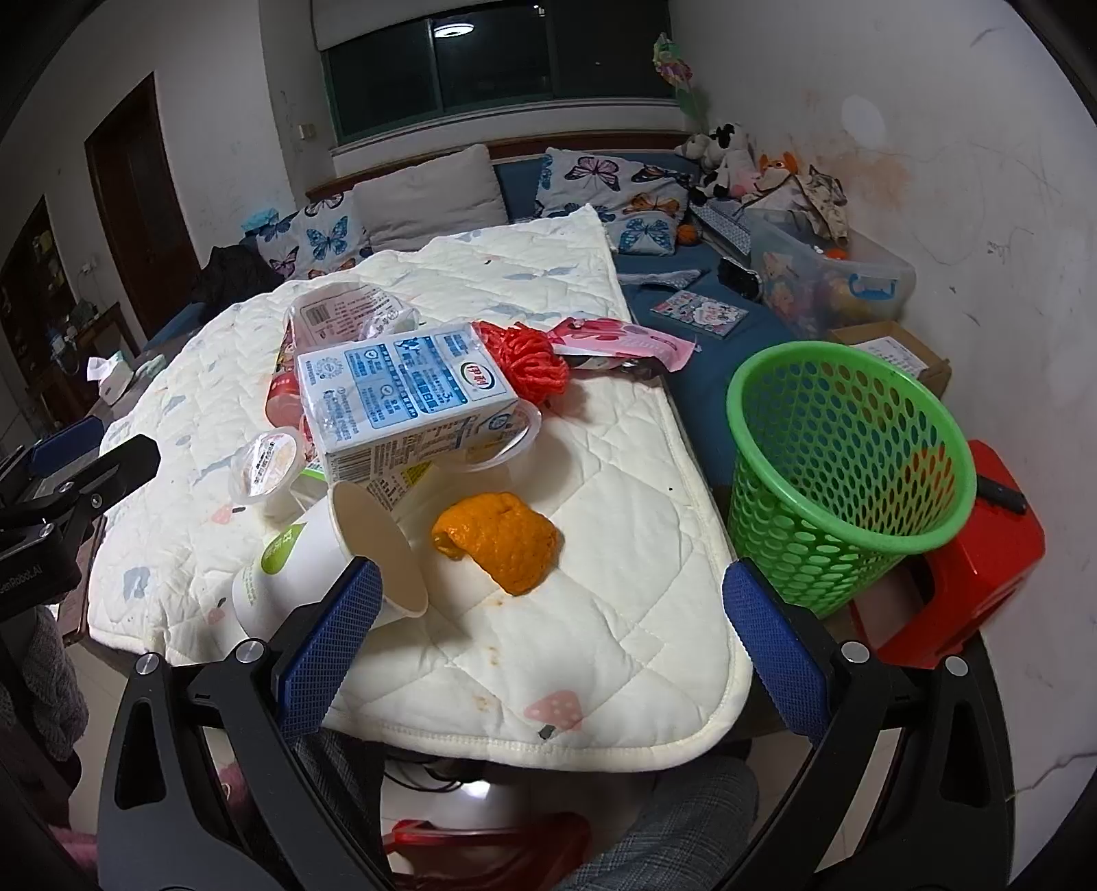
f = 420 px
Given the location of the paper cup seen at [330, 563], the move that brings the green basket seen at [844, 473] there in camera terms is 46.5 cm left, 0.6 cm down and 30.8 cm back.
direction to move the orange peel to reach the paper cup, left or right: left
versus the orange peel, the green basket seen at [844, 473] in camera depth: farther
